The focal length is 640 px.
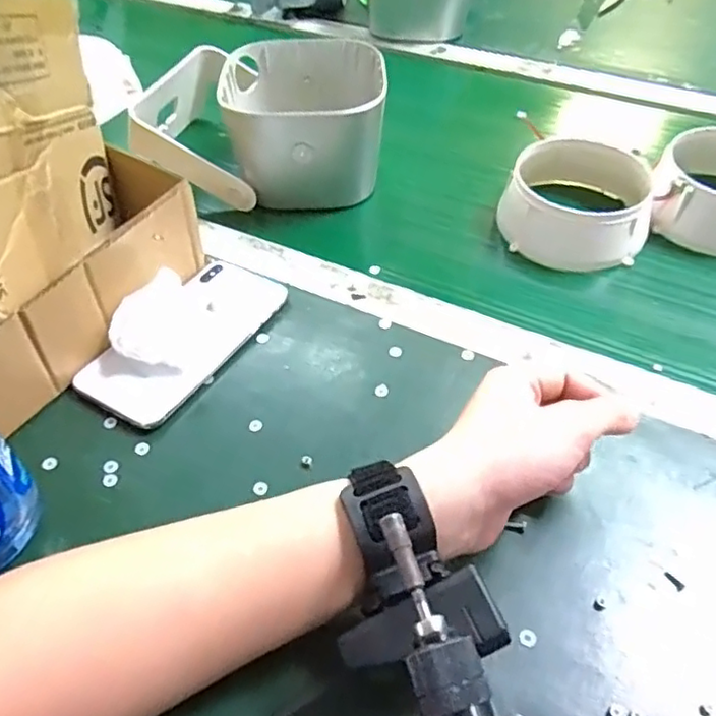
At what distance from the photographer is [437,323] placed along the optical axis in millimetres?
485

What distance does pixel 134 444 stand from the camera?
41.2 centimetres

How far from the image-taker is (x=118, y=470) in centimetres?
40.0

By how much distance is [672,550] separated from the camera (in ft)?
1.176

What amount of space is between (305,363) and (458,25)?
0.587 m

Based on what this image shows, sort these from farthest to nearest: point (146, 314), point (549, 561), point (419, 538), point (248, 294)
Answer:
point (248, 294)
point (146, 314)
point (549, 561)
point (419, 538)

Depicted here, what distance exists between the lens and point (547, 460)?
0.993ft

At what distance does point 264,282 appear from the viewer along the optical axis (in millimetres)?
509

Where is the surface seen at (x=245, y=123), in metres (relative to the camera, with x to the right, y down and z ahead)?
(-0.096, -0.199, 0.546)

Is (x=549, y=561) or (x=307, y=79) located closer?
(x=549, y=561)

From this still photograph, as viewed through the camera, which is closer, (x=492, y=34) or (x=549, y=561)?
(x=549, y=561)

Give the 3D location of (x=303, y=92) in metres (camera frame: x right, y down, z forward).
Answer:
(-0.054, -0.263, 0.636)

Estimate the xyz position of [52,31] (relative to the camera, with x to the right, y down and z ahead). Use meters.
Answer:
(-0.206, -0.220, 0.432)

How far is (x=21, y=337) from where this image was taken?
388 mm

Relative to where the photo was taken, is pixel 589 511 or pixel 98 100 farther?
pixel 98 100

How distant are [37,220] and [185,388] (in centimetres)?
14.4

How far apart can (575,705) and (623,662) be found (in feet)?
0.113

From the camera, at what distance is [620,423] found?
0.332 m

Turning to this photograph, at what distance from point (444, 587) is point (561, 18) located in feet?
2.754

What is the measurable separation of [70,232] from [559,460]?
361 millimetres

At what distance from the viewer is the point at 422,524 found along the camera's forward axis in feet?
0.936

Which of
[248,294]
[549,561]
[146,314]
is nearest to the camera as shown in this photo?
[549,561]

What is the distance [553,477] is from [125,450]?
0.263 m
